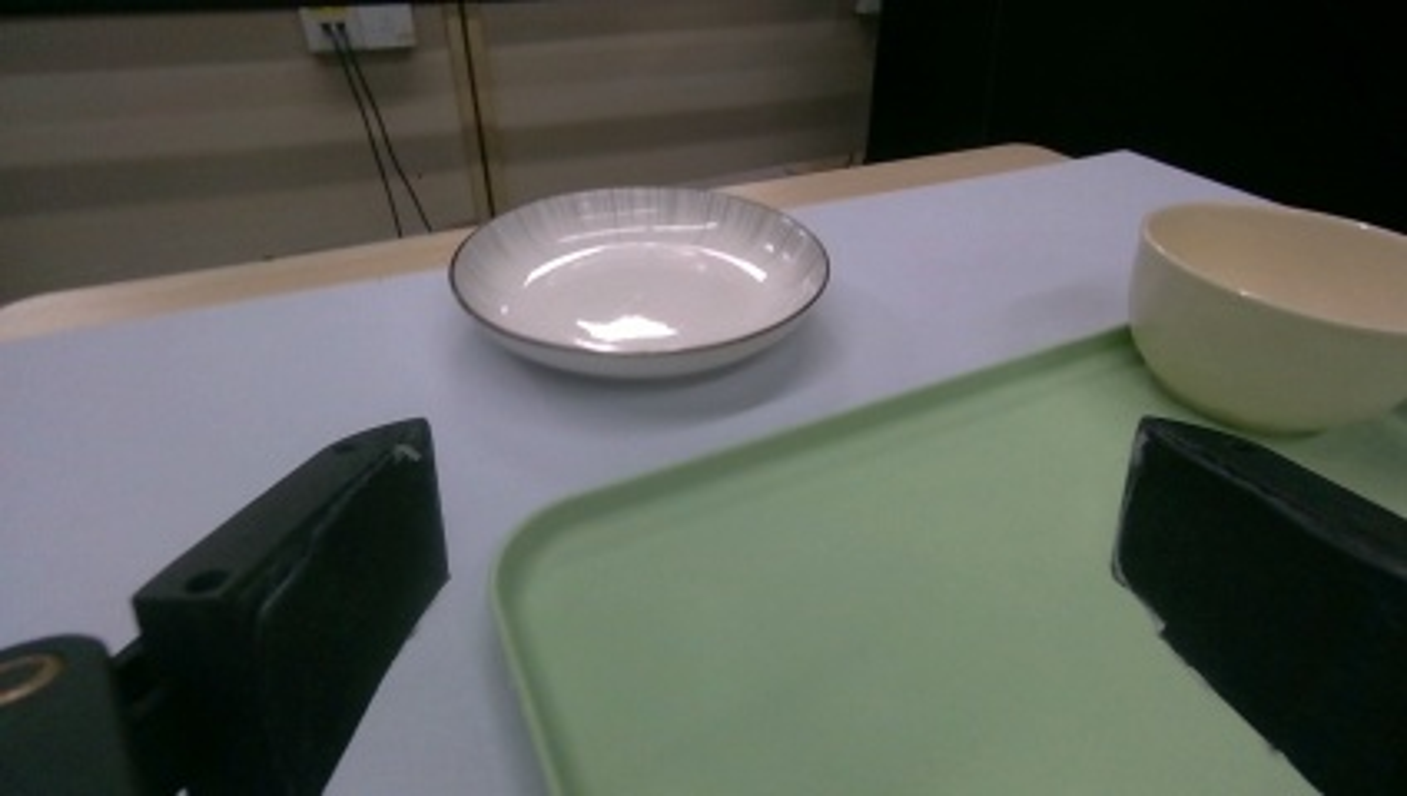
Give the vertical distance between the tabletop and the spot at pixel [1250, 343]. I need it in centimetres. 5.1 cm.
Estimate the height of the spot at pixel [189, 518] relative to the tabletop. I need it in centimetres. 0.0 cm.
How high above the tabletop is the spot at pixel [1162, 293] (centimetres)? 5.3 cm.
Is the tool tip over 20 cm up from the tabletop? Nope.
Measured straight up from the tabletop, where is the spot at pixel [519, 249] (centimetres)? 1.8 cm.
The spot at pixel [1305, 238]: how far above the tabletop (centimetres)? 5.7 cm.
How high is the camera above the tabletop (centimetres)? 18.8 cm.
